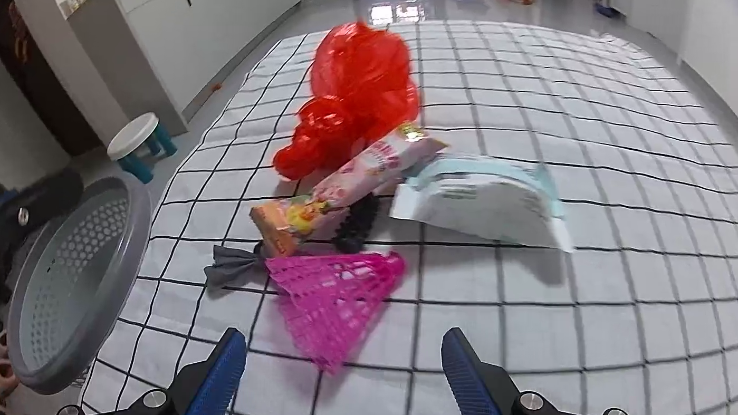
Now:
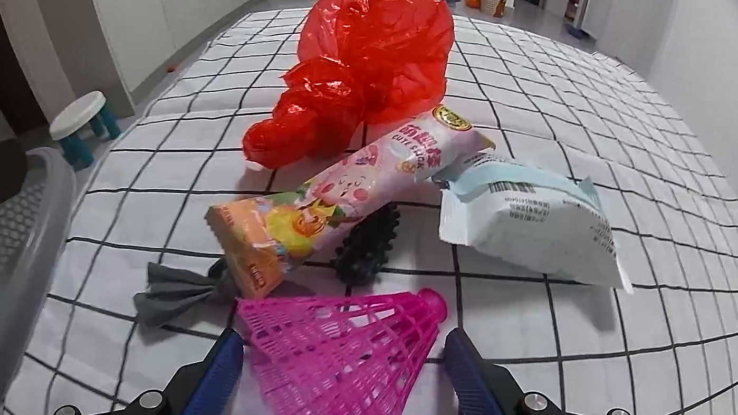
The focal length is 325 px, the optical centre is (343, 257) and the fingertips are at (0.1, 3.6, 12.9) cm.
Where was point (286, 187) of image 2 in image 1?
[303, 191]
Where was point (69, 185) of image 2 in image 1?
[147, 200]
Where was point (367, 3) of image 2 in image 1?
[351, 47]
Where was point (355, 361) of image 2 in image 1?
[339, 300]
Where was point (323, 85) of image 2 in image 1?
[322, 118]
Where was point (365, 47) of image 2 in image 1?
[351, 84]
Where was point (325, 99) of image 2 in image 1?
[324, 129]
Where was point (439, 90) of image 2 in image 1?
[411, 108]
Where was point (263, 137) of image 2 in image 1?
[285, 159]
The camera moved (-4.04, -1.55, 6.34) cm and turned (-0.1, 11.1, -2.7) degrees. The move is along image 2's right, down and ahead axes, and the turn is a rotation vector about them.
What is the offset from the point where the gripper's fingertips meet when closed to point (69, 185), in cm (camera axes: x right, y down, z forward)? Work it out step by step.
Match in image 1: (147, 200)
Lens distortion: too large to triangulate
Depth ≈ 16.7 cm
Right of the camera ≈ -19.7 cm
Down from the camera ≈ -5.2 cm
From the fingertips = (right, down, depth) - fingertips = (-19.7, -5.2, 16.7) - (0.1, 3.6, 12.9) = (-19.8, -8.8, 3.8) cm
Between the fingers? no
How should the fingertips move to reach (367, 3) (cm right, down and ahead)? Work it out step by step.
Match in image 1: (351, 47)
Lens distortion: large, but it has little effect on this depth
Without the rotation = (351, 47) rotated by (0.1, -11.1, 2.7) degrees = (298, 43)
Parallax in x = 298 - 367 = -69 px
Pixels from centre = 298 - 343 = -45 px
Depth = (focal length * move right - pixels from centre * move ahead) / parallax = (325 * (-4.04) - (-45) * 6.34) / (-69) = (-1313 - (-285.3)) / (-69) = -1027.7 / (-69) = 14.9 cm
Right of the camera ≈ 1.5 cm
Down from the camera ≈ -15.2 cm
From the fingertips = (right, down, depth) - fingertips = (1.5, -15.2, 14.9) - (0.1, 3.6, 12.9) = (1.4, -18.8, 2.0) cm
Between the fingers? no
